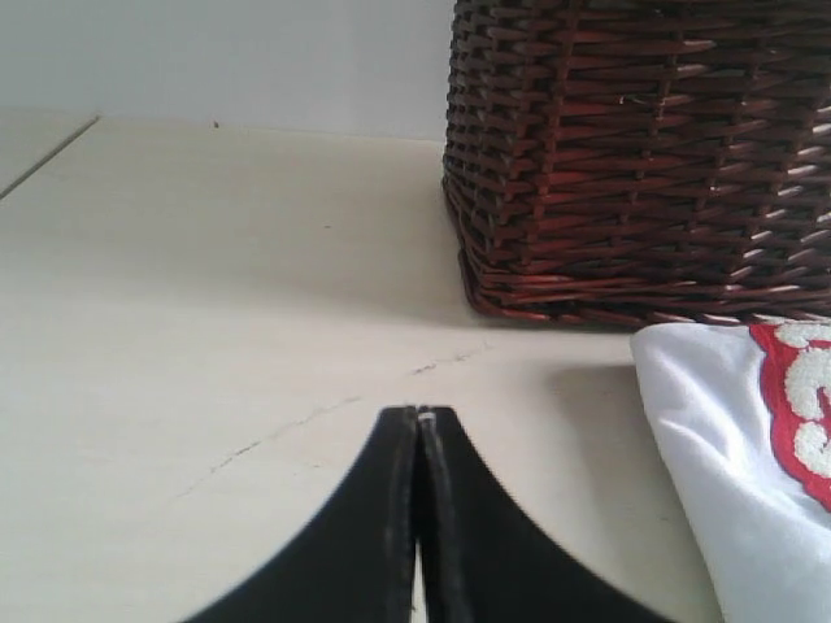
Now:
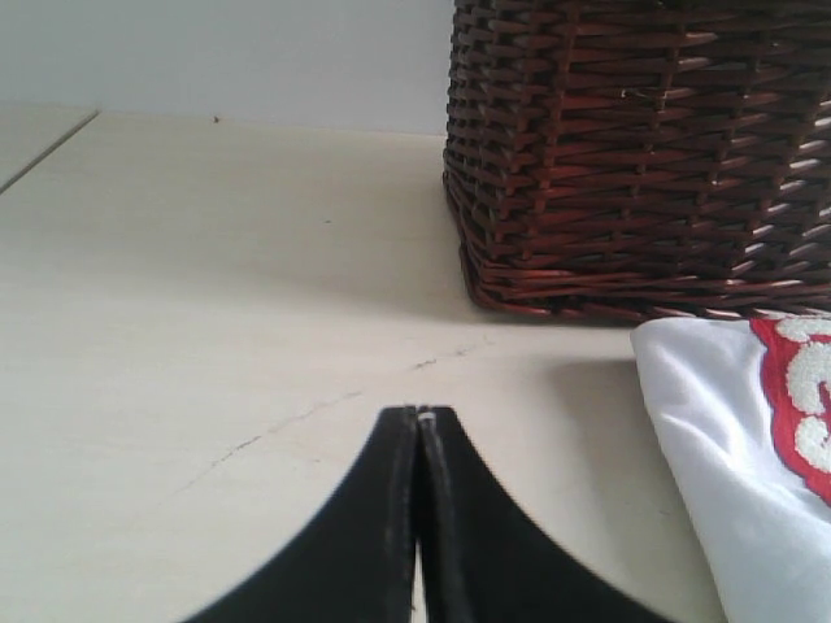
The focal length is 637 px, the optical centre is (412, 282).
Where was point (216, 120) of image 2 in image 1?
[216, 125]
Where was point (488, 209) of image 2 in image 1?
[488, 215]
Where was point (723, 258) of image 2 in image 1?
[722, 264]
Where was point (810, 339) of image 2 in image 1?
[809, 344]
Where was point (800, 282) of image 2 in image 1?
[798, 287]
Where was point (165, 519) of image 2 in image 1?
[164, 525]
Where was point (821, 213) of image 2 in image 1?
[819, 219]
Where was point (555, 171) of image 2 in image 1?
[553, 178]
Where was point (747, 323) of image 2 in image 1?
[746, 329]
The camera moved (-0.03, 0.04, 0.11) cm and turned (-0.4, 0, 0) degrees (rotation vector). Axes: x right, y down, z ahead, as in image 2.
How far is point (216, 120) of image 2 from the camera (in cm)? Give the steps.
In image 1: (216, 125)
Lens distortion: small
Without the rotation = (216, 125) rotated by (0.4, 0, 0) degrees = (216, 120)
Parallax in x = 216 − 216 = 0 px, too small to triangulate
Depth ≈ 66.9 cm
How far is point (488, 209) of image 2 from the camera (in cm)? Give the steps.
In image 1: (488, 215)
Lens distortion: small
Without the rotation = (488, 215) rotated by (0.4, 0, 0) degrees = (488, 211)
Parallax in y = 211 − 209 = 2 px, too small to triangulate
Depth ≈ 41.0 cm
